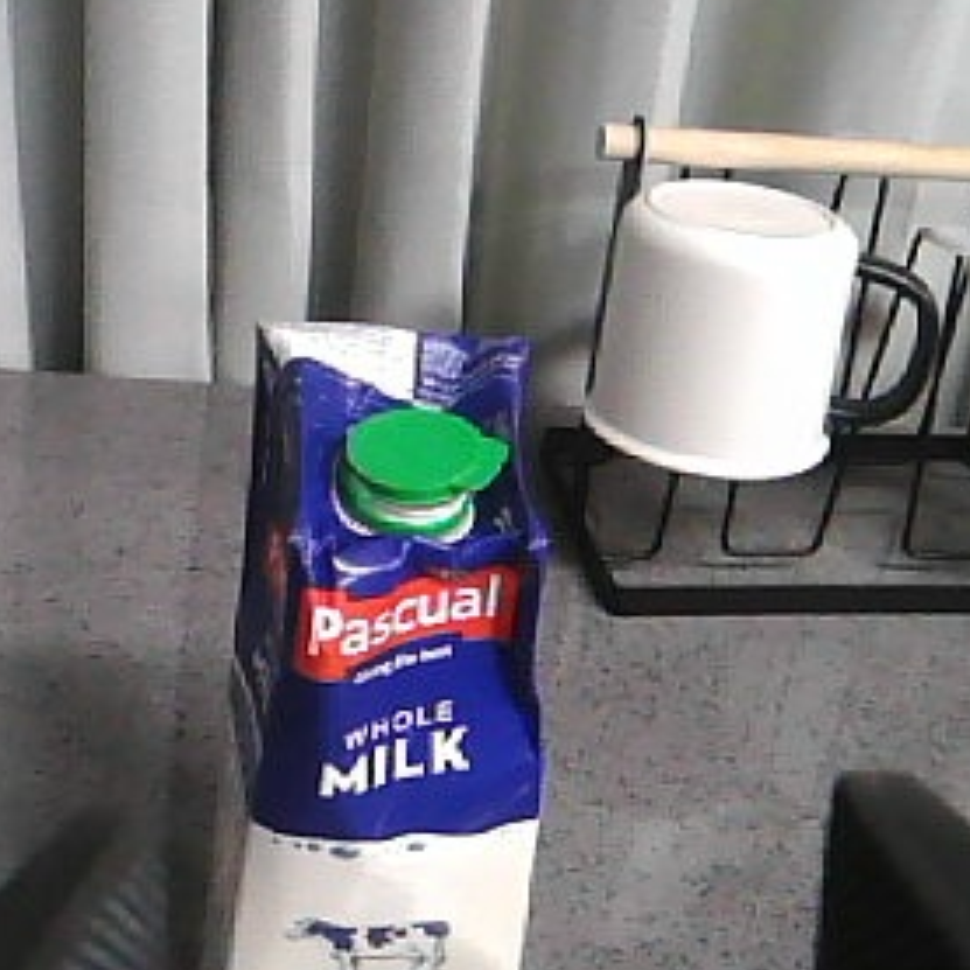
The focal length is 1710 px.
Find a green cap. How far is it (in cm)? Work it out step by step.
Pixel: (418, 460)
Opposite edges: (348, 460), (487, 481)
Span in the image = √((487 − 348)² + (481 − 460)²) = 141 px
Real span ≈ 3.0 cm
Distance = focal length × real span / span in the image = 1710 × 3.0 / 141 = 36.4 cm
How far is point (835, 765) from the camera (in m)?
0.61
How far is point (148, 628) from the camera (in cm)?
62.8
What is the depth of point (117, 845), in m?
0.11
